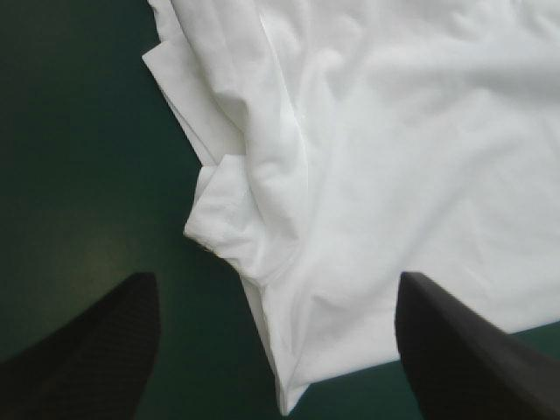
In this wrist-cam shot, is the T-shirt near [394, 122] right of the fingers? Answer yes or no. Yes
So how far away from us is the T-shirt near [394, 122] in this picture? Around 293 mm
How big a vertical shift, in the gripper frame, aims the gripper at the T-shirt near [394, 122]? 10 mm up
